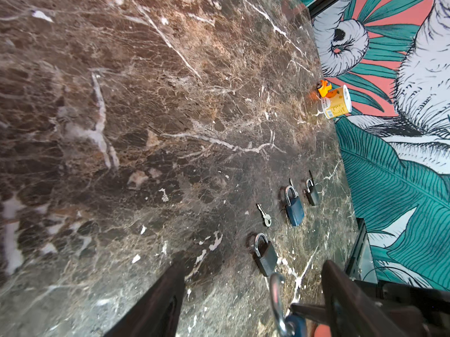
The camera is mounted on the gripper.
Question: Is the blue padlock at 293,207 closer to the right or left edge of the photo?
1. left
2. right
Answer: 2

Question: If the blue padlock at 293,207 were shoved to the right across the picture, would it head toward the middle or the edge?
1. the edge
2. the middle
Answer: 1

